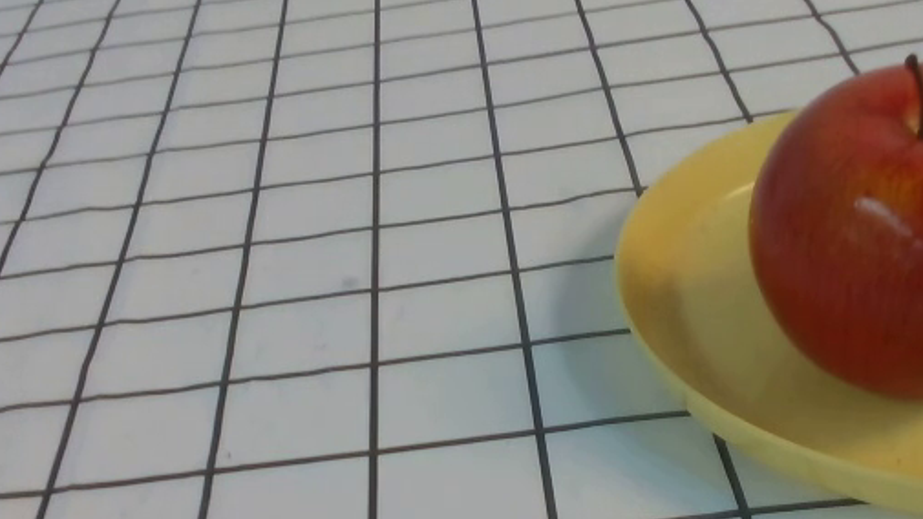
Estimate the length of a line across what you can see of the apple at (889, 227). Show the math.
Real size ≈ 8.1 cm
Edges: (889, 68), (889, 395)
Apparent size = 395 - 68 = 327 px
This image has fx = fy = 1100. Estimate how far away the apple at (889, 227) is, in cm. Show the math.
Distance from the camera = focal length * real size / apparent size = 1100 * 8.1 / 327 = 27.2 cm
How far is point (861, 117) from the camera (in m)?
0.268
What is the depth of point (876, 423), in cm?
29.8
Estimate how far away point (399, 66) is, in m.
0.507
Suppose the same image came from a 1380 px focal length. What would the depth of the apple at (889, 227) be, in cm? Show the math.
Distance from the camera = focal length * real size / apparent size = 1380 * 8.1 / 327 = 34.2 cm
